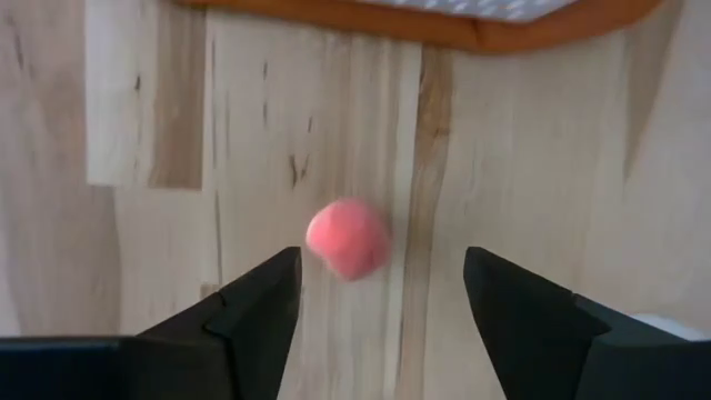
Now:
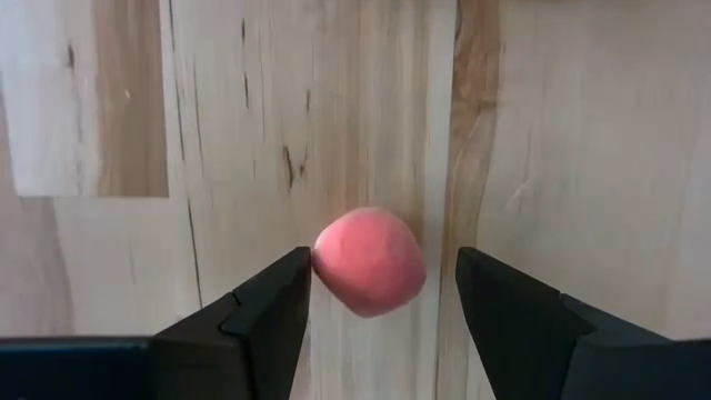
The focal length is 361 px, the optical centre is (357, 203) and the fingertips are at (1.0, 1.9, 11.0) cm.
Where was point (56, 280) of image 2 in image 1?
[111, 250]
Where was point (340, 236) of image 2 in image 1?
[330, 220]
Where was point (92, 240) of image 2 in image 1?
[141, 221]
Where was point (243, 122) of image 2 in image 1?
[261, 137]
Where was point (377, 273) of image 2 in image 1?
[355, 250]
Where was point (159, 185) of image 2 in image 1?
[195, 180]
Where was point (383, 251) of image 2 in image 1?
[360, 234]
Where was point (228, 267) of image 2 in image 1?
[244, 244]
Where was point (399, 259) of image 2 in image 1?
[372, 238]
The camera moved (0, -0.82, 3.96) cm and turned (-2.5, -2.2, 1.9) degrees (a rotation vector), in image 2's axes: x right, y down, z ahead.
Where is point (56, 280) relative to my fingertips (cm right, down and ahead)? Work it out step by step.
In image 1: (111, 250)
Lens distortion: small
Without the rotation = (111, 250) rotated by (2.5, 2.2, -1.9) degrees = (133, 241)
Parallax in x = 133 − 56 = 77 px
Pixels from centre = 133 − 357 = -224 px
Depth = (focal length × move right − pixels from centre × move ahead) / parallax = (361 × 0 − (-224) × 3.96) / 77 = (0 − (-887.04)) / 77 = 887.04 / 77 = 11.5 cm
Right of the camera = (x − centre x) × depth / focal length = (56 − 357) × 11.5 / 361 = -9.6 cm
Down from the camera = (y − centre y) × depth / focal length = (280 − 203) × 11.5 / 361 = 2.5 cm
Offset = (right, down, depth) − fingertips = (-9.6, 2.5, 11.5) − (1.0, 1.9, 11.0) = (-10.6, 0.6, 0.5) cm
Between the fingers? no
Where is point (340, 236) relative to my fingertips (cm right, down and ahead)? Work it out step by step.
In image 1: (330, 220)
Lens distortion: small
Without the rotation = (330, 220) rotated by (2.5, 2.2, -1.9) degrees = (344, 205)
Parallax in y = 205 − 236 = -31 px
Pixels from centre = 205 − 203 = 2 px
Depth = (focal length × move down − pixels from centre × move ahead) / parallax = (361 × (-0.82) − 2 × 3.96) / (-31) = (-296.02 − 7.92) / (-31) = -303.94 / (-31) = 9.8 cm
Right of the camera = (x − centre x) × depth / focal length = (340 − 357) × 9.8 / 361 = -0.5 cm
Down from the camera = (y − centre y) × depth / focal length = (236 − 203) × 9.8 / 361 = 0.9 cm
Offset = (right, down, depth) − fingertips = (-0.5, 0.9, 9.8) − (1.0, 1.9, 11.0) = (-1.5, -1.0, -1.2) cm
Between the fingers? maybe
